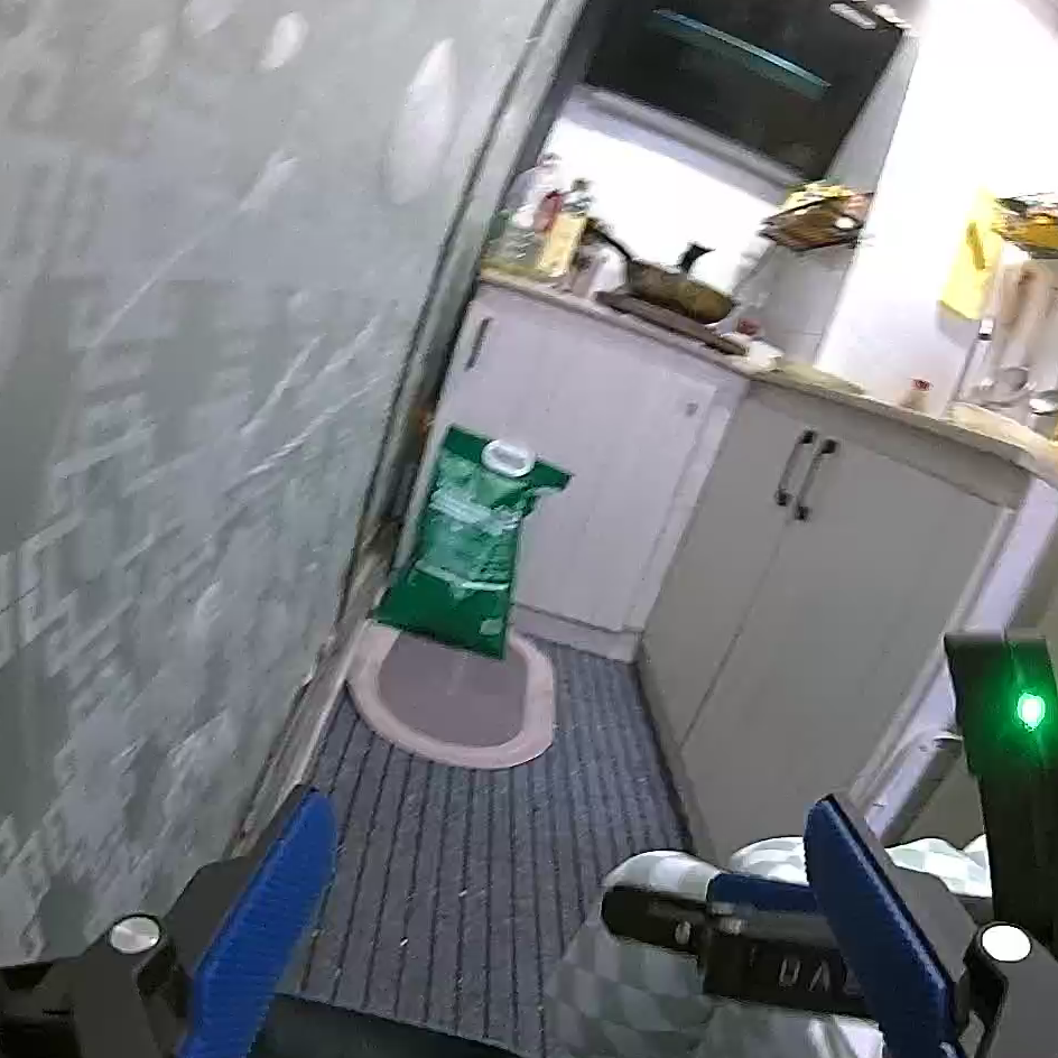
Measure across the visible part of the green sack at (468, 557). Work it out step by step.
Actual size ~ 42.1 cm
Edges: (438, 639), (512, 444)
Apparent size = sqrt((512 - 438)**2 + (639 - 444)**2) = 209 px
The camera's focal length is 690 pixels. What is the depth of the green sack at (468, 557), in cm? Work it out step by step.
Depth = focal length * actual size / apparent size = 690 * 42.1 / 209 = 139.0 cm
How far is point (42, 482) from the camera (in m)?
0.17
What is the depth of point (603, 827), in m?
1.03
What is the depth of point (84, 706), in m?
0.23
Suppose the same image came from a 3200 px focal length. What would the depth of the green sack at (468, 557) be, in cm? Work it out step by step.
Depth = focal length * actual size / apparent size = 3200 * 42.1 / 209 = 644.6 cm
